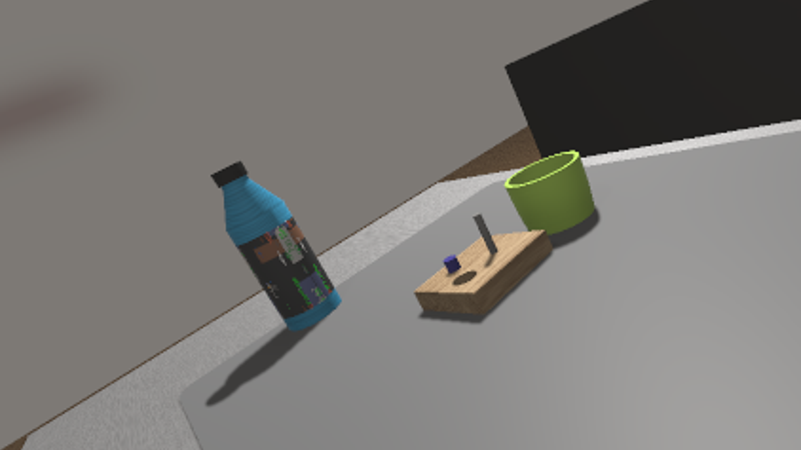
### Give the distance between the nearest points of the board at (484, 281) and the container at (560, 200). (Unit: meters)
Approx. 0.023 meters.

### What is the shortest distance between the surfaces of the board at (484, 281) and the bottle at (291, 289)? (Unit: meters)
Approx. 0.137 meters.

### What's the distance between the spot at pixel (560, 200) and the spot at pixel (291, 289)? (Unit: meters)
Approx. 0.260 meters.

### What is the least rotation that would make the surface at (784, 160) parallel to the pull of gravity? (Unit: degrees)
Approx. 90°.

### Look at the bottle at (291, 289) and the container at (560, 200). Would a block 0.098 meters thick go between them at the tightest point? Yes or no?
Yes.

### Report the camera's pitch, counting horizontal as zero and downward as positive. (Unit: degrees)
Approx. 12°.

